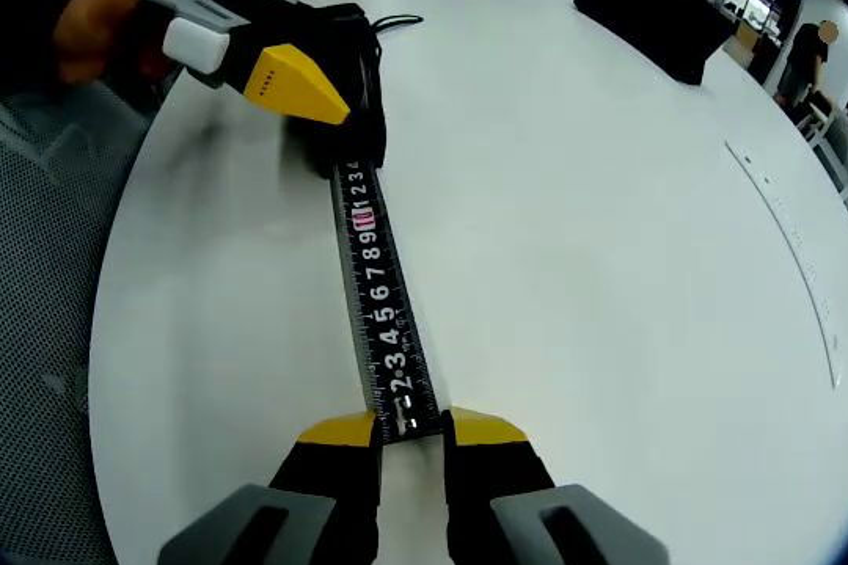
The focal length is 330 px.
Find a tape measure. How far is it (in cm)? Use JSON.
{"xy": [387, 341], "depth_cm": 12.6}
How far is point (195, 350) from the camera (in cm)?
14.1
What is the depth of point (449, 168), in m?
0.190
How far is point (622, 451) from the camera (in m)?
0.109
